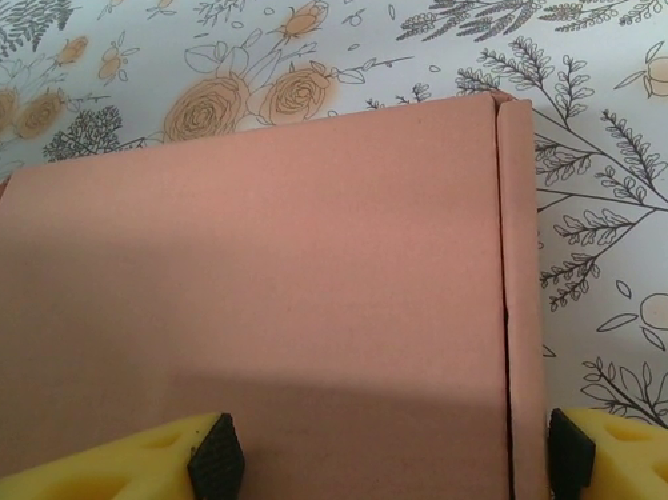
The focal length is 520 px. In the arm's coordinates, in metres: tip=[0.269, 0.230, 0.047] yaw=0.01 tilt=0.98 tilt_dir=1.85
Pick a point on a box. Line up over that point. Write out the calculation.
Box: at (322, 279)
Spot straight below the gripper: (393, 436)
Gap right in the image ≈ -0.010 m
Gap up in the image ≈ 0.028 m
Image right, in the arm's axes = (cos(yaw), sin(yaw)) = (cos(0.01), sin(0.01)) = (1.000, 0.010)
Image up, in the arm's axes = (-sin(yaw), cos(yaw)) = (-0.010, 1.000)
Move = gap right · image right + gap up · image up = -0.010 · (1.000, 0.010) + 0.028 · (-0.010, 1.000) = (-0.010, 0.028) m
New position = tip + move = (0.269, 0.230) + (-0.010, 0.028) = (0.259, 0.258) m
Distance to move = √((-0.010)² + 0.028²) = 0.030 m
Lined up before the move (within 0.02 m)? 0.030 ≥ 0.02, so no
